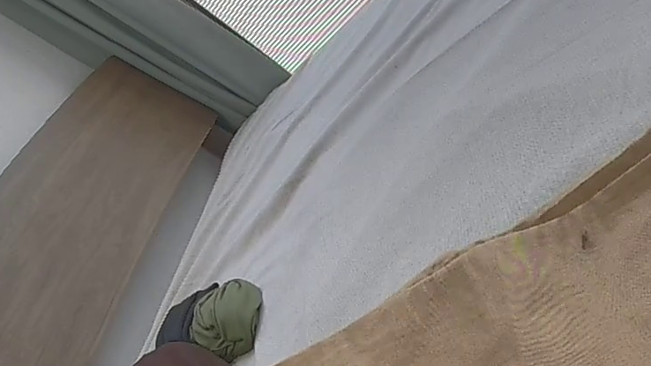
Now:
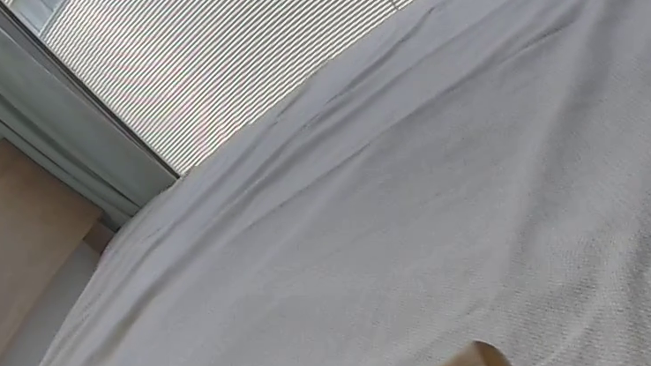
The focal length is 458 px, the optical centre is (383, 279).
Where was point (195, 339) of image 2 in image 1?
[397, 163]
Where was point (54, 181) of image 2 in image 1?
[167, 91]
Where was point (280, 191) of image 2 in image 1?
[451, 33]
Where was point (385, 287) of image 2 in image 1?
[624, 61]
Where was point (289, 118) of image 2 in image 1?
out of view
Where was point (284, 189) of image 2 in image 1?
[453, 31]
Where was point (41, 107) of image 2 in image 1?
[149, 18]
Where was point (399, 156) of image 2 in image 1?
out of view
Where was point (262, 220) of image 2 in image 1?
[439, 58]
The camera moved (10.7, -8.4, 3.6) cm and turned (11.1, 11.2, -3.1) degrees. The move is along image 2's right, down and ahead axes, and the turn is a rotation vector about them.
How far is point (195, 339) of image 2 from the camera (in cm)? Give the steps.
Match in image 1: (397, 163)
Lens distortion: too large to triangulate
Depth by eye ≈ 40.8 cm
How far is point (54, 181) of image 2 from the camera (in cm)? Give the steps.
Match in image 1: (167, 91)
Lens distortion: too large to triangulate
Depth by eye ≈ 118.2 cm
